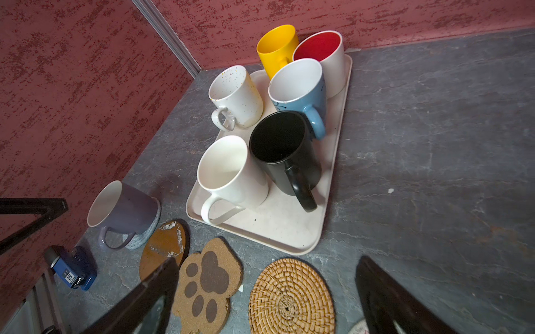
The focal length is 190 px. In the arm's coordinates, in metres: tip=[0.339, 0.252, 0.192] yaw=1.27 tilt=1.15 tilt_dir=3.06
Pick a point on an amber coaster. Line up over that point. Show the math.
Amber coaster: at (290, 302)
Going straight down, the gripper lands at: (327, 291)
Gap right in the picture ~ -0.046 m
Gap up in the picture ~ -0.008 m
Picture right, in the arm's axes = (cos(yaw), sin(yaw)) = (cos(1.27), sin(1.27)) = (0.296, 0.955)
Picture up, in the arm's axes = (-sin(yaw), cos(yaw)) = (-0.955, 0.296)
Move = gap right * picture right + gap up * picture up = -0.046 * (0.296, 0.955) + (-0.008) * (-0.955, 0.296) = (-0.006, -0.046) m
New position = tip + move = (0.339, 0.252) + (-0.006, -0.046) = (0.333, 0.206) m
Distance to move = sqrt((-0.006)**2 + (-0.046)**2) = 0.046 m
Lined up before moving (within 0.02 m)? 0.046 >= 0.02, so no
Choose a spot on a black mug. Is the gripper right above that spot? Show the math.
Black mug: at (281, 149)
Going straight down, the gripper lands at: (327, 291)
Gap right in the picture ~ -0.027 m
Gap up in the picture ~ 0.180 m
Picture right, in the arm's axes = (cos(yaw), sin(yaw)) = (cos(1.27), sin(1.27)) = (0.296, 0.955)
Picture up, in the arm's axes = (-sin(yaw), cos(yaw)) = (-0.955, 0.296)
Move = gap right * picture right + gap up * picture up = -0.027 * (0.296, 0.955) + 0.180 * (-0.955, 0.296) = (-0.180, 0.027) m
New position = tip + move = (0.339, 0.252) + (-0.180, 0.027) = (0.159, 0.279) m
Distance to move = sqrt((-0.180)**2 + 0.027**2) = 0.182 m
Lined up (within 0.02 m)? 0.182 >= 0.02, so no
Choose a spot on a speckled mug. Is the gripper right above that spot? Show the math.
Speckled mug: at (244, 106)
Going straight down, the gripper lands at: (327, 291)
Gap right in the picture ~ -0.089 m
Gap up in the picture ~ 0.290 m
Picture right, in the arm's axes = (cos(yaw), sin(yaw)) = (cos(1.27), sin(1.27)) = (0.296, 0.955)
Picture up, in the arm's axes = (-sin(yaw), cos(yaw)) = (-0.955, 0.296)
Move = gap right * picture right + gap up * picture up = -0.089 * (0.296, 0.955) + 0.290 * (-0.955, 0.296) = (-0.303, 0.001) m
New position = tip + move = (0.339, 0.252) + (-0.303, 0.001) = (0.036, 0.253) m
Distance to move = sqrt((-0.303)**2 + 0.001**2) = 0.303 m
Lined up (within 0.02 m)? 0.303 >= 0.02, so no
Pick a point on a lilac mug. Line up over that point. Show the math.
Lilac mug: at (123, 210)
Going straight down, the gripper lands at: (327, 291)
Gap right in the picture ~ -0.338 m
Gap up in the picture ~ 0.130 m
Picture right, in the arm's axes = (cos(yaw), sin(yaw)) = (cos(1.27), sin(1.27)) = (0.296, 0.955)
Picture up, in the arm's axes = (-sin(yaw), cos(yaw)) = (-0.955, 0.296)
Move = gap right * picture right + gap up * picture up = -0.338 * (0.296, 0.955) + 0.130 * (-0.955, 0.296) = (-0.224, -0.284) m
New position = tip + move = (0.339, 0.252) + (-0.224, -0.284) = (0.115, -0.032) m
Distance to move = sqrt((-0.224)**2 + (-0.284)**2) = 0.362 m
Lined up before moving (within 0.02 m)? 0.362 >= 0.02, so no
